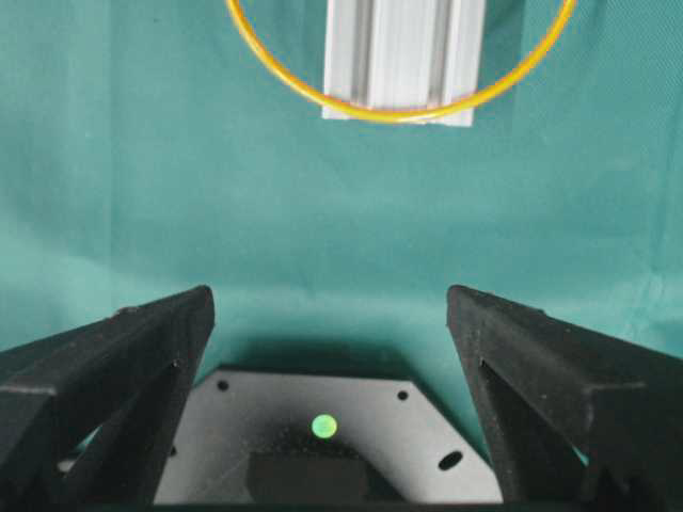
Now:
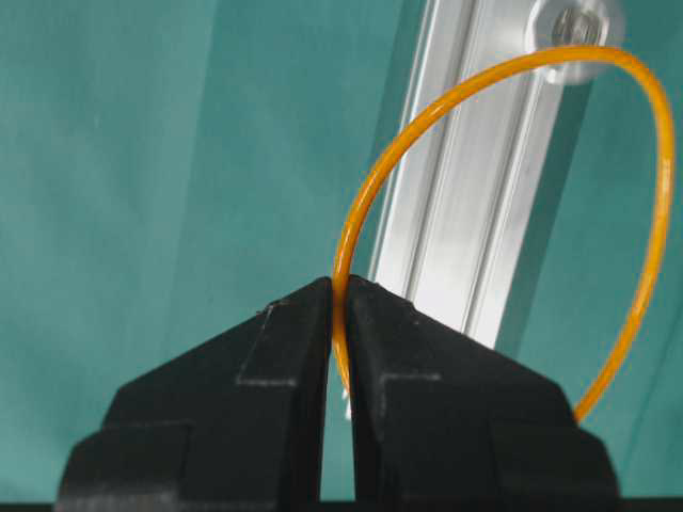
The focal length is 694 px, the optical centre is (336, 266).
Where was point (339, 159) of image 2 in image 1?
out of view
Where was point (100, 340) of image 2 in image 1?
[49, 93]
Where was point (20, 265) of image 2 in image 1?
out of view
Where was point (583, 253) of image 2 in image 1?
out of view
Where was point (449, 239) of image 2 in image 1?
out of view
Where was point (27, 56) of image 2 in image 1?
out of view
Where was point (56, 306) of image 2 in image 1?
out of view
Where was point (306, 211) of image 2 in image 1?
out of view
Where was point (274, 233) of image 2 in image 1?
out of view
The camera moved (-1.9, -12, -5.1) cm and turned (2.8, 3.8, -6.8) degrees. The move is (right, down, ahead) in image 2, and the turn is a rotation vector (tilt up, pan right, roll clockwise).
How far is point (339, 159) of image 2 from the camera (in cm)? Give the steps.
In image 1: out of view, so can't triangulate
Estimated depth ≈ 33.2 cm
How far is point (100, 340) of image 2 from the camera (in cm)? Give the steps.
In image 1: (49, 93)
Lens distortion: small
With the camera's turn undone = (49, 93) rotated by (-2.8, -3.8, 6.8) degrees = (19, 88)
Shift in y = 88 - 340 = -252 px
Pixels from centre = 88 - 266 = -178 px
Depth = (focal length * move down - pixels from centre * move ahead) / shift = (694 * (-12) - (-178) * (-5.1)) / (-252) = (-8328 - 907.8) / (-252) = -9235.8 / (-252) = 36.6 cm
